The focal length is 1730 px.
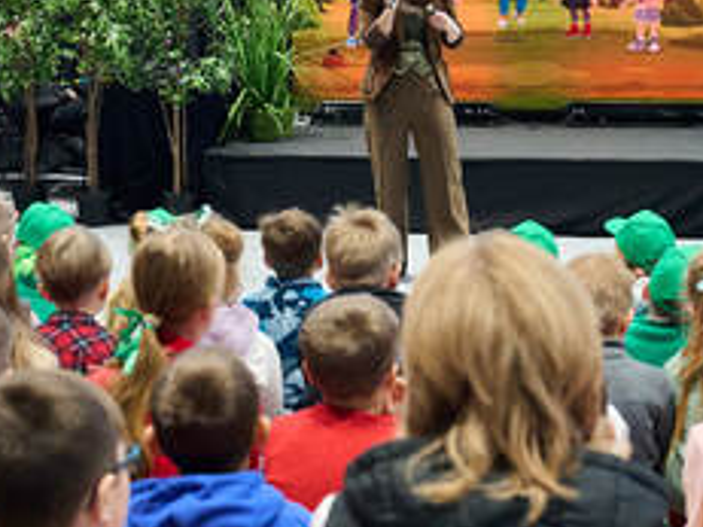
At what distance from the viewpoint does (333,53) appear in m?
9.15

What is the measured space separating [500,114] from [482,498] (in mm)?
7553

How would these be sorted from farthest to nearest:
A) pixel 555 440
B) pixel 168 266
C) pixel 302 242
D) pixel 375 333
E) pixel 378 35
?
pixel 378 35, pixel 302 242, pixel 168 266, pixel 375 333, pixel 555 440

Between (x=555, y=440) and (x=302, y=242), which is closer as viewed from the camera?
(x=555, y=440)

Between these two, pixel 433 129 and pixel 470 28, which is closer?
pixel 433 129

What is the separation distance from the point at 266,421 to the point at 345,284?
718 millimetres

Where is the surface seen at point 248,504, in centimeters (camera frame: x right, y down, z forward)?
(-14, 32, 228)

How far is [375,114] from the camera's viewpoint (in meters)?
6.62

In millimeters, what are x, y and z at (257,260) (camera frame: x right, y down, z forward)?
(-413, -13, 7569)

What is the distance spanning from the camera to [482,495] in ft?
5.55

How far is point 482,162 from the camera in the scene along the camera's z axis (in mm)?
7854

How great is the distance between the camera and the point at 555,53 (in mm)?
9050

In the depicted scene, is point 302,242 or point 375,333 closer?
point 375,333

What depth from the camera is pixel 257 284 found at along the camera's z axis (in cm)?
701

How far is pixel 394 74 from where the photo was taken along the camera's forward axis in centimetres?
653

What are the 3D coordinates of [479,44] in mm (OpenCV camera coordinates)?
(674, -1157, 9169)

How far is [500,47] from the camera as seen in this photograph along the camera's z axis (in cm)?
912

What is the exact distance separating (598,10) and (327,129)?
5.02ft

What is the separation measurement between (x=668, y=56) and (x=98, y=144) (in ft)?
9.63

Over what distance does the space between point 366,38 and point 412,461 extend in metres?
4.79

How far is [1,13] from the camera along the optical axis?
26.7 ft

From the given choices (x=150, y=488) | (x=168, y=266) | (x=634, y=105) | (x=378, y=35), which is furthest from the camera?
(x=634, y=105)

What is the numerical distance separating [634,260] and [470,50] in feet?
15.6
